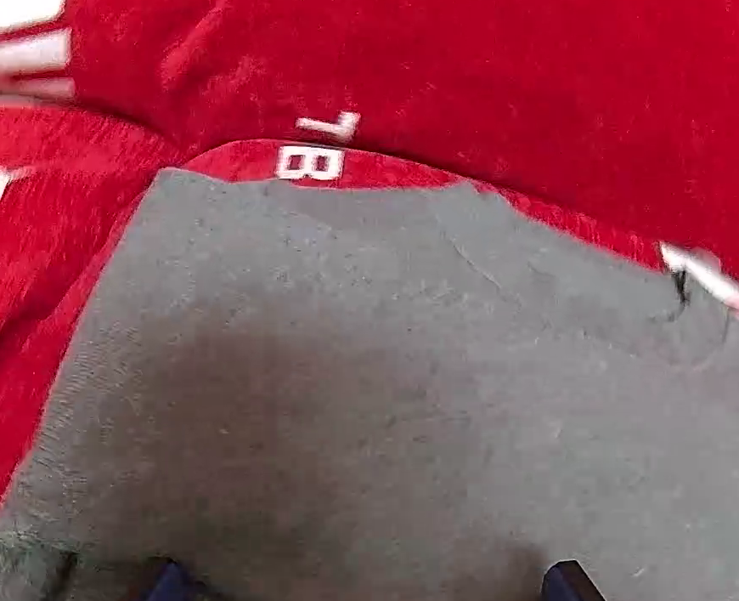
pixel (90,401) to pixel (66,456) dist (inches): 0.7
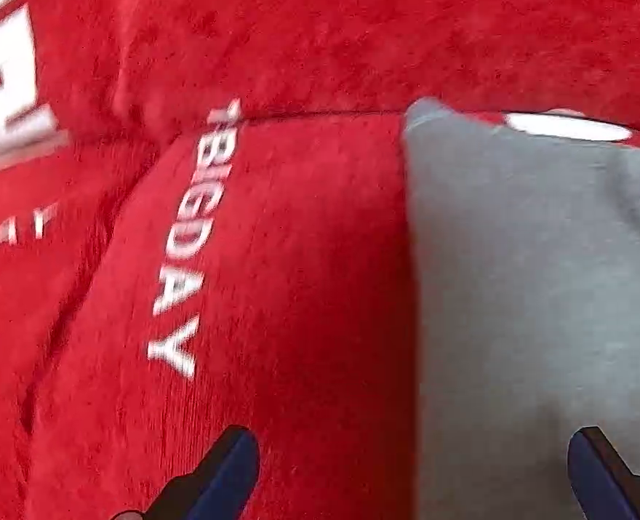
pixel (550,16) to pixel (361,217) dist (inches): 6.4
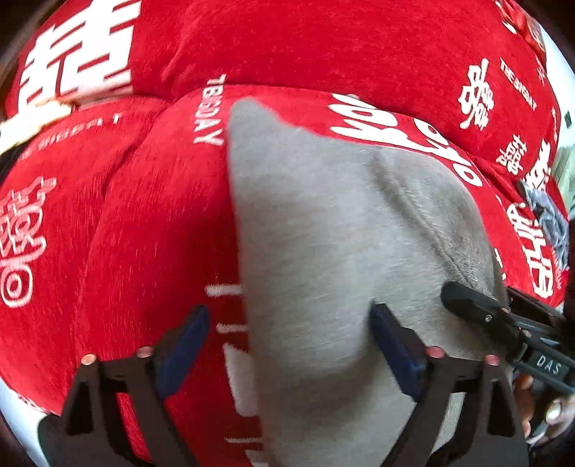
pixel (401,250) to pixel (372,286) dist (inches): 1.5
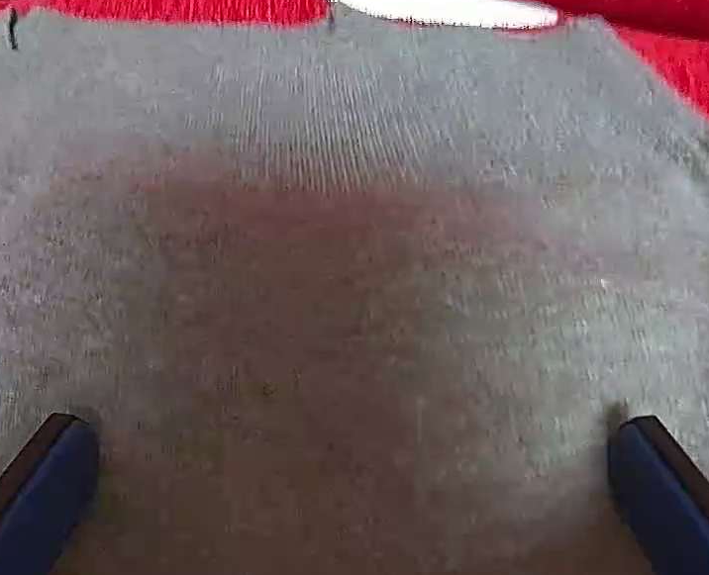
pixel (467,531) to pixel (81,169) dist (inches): 5.5
